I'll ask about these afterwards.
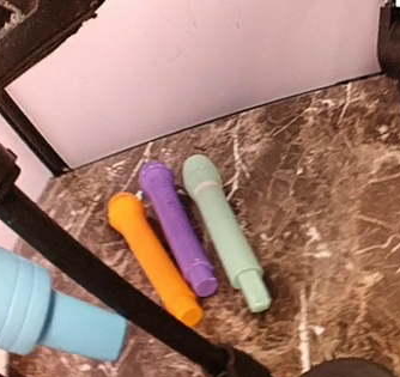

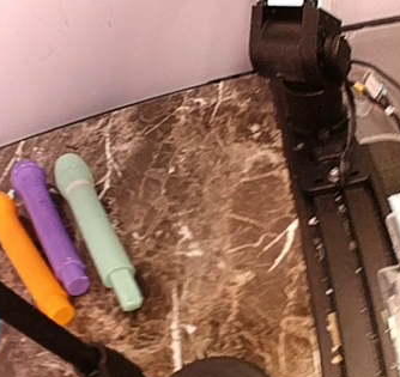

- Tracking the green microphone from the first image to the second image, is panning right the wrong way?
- Yes
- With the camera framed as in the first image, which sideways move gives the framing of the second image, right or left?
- Right
